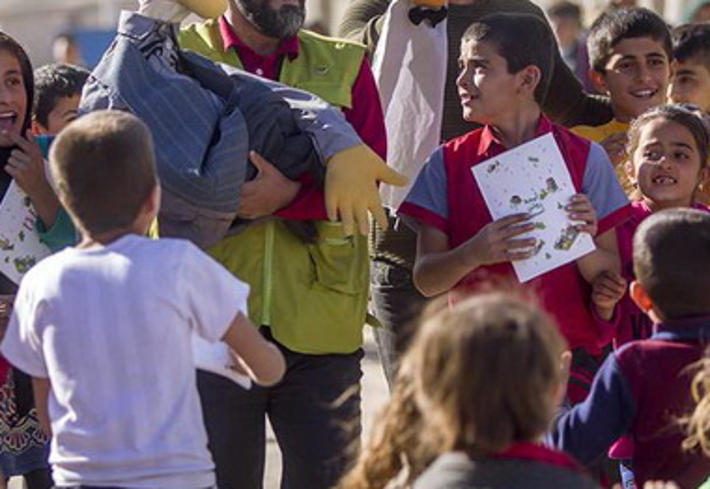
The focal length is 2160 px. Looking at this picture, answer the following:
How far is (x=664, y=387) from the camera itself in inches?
191

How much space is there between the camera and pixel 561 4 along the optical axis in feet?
46.8

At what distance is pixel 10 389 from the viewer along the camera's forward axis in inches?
239

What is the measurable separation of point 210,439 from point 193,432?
0.91m

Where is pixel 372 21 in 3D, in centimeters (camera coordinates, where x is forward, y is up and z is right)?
(671, 69, 5)

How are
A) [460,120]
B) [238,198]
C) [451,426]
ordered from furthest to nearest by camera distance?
[460,120] > [238,198] > [451,426]

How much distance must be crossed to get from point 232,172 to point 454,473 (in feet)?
5.41

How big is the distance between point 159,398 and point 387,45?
2.18m

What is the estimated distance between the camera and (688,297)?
4.92 metres

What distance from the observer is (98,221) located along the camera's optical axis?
473 centimetres

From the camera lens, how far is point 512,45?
232 inches

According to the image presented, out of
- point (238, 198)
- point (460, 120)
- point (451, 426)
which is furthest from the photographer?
point (460, 120)

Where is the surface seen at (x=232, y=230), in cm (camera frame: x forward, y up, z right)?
(581, 4, -33)

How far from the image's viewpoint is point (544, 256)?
5.65 meters

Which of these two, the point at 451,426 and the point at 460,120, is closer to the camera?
the point at 451,426

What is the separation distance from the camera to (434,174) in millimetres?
5922

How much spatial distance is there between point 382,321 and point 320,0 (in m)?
31.0

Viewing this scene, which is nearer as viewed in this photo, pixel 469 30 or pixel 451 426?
pixel 451 426

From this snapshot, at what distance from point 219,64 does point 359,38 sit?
955mm

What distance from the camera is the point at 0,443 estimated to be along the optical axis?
237 inches

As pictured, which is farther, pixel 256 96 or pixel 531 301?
pixel 256 96

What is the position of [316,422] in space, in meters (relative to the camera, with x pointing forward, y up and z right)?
(5.77, -0.48, -0.10)

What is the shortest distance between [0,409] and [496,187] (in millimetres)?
1539
